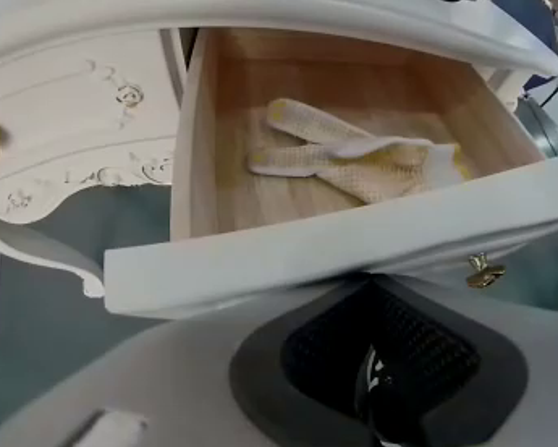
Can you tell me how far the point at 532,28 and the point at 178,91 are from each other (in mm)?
926

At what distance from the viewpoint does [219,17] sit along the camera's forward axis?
12.4 cm

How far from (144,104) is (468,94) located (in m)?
0.341

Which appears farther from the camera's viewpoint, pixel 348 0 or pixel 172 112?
pixel 172 112

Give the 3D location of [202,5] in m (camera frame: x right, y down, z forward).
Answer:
(-0.057, -0.123, 0.116)

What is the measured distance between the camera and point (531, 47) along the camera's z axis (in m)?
0.127

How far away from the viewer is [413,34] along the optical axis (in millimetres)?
123

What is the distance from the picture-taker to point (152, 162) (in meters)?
0.272

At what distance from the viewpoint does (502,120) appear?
166mm

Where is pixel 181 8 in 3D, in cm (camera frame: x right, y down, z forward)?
(-7.0, -12.0, 11.7)

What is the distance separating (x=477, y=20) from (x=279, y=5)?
205 millimetres

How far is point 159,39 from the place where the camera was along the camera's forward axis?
0.152m

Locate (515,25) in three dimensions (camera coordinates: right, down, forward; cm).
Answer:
(31.3, -27.0, 15.6)

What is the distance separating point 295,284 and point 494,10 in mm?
435

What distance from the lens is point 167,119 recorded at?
8.82 inches

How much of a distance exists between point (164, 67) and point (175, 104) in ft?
0.127

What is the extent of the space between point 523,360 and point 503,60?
26.3 centimetres

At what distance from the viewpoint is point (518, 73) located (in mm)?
182

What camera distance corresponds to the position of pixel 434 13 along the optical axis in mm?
117
